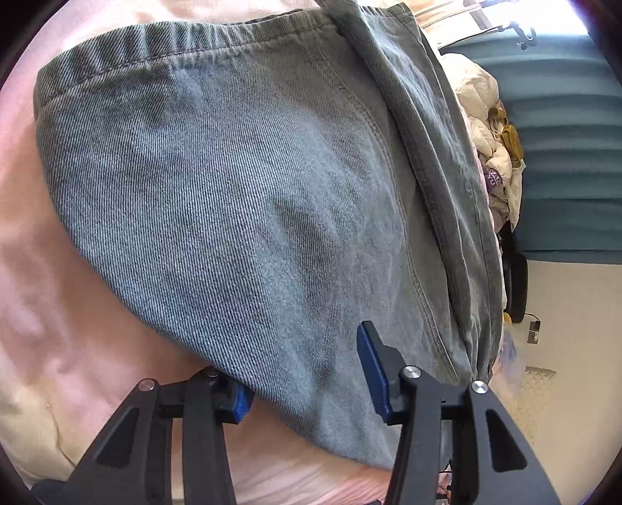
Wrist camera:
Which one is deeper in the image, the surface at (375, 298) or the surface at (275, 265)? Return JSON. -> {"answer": "surface at (375, 298)"}
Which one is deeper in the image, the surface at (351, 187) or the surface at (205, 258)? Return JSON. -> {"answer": "surface at (351, 187)"}
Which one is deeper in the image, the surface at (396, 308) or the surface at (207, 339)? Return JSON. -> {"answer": "surface at (396, 308)"}
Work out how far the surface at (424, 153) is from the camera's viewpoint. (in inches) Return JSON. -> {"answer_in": 6.4}
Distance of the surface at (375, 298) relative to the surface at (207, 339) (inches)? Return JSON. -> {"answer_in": 4.4}
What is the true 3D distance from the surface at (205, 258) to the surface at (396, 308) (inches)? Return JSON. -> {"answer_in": 6.1}
